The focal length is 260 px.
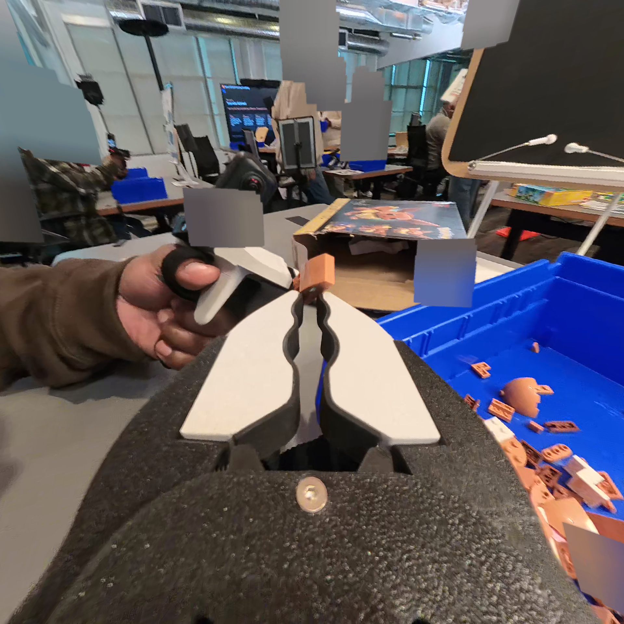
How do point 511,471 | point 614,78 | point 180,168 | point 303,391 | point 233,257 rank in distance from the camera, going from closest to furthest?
1. point 511,471
2. point 233,257
3. point 303,391
4. point 614,78
5. point 180,168

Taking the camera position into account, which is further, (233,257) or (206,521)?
(233,257)

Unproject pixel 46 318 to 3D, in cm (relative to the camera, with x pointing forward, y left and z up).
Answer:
(21.6, 21.8, -0.5)

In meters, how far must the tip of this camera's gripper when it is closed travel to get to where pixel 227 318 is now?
0.09

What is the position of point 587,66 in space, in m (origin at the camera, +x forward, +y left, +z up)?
(0.307, -0.323, 0.288)

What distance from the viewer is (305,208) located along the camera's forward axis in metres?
0.88

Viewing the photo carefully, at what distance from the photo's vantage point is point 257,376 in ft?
0.26

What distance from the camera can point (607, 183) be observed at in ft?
0.97

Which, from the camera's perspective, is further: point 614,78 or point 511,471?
point 614,78

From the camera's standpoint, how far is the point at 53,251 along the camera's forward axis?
51.93 inches

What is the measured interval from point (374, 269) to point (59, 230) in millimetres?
2177

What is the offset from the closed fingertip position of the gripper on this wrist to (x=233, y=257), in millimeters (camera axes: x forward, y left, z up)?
(7, 45, 23)

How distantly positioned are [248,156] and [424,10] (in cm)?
733.6

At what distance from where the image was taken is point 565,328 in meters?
0.28

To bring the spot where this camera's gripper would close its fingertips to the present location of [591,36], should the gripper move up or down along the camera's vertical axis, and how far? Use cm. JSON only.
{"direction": "up", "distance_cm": 31.1}

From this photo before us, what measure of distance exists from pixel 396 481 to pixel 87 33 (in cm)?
761.3

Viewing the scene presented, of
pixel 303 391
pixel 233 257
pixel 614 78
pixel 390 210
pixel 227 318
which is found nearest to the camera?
pixel 233 257

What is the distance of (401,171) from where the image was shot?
2.41 m

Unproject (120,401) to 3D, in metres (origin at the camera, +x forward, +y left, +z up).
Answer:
(0.262, 0.192, -0.089)

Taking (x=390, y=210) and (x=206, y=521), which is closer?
(x=206, y=521)

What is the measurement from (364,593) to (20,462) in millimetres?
316

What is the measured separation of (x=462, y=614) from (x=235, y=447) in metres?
0.05

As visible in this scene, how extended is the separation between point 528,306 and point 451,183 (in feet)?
8.22

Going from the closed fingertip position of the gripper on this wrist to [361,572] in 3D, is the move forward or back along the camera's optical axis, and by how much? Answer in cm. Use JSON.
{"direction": "back", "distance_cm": 10.3}

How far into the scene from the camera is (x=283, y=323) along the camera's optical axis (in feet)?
0.34

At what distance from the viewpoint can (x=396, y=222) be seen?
0.46 metres

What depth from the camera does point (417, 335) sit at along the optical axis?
0.21m
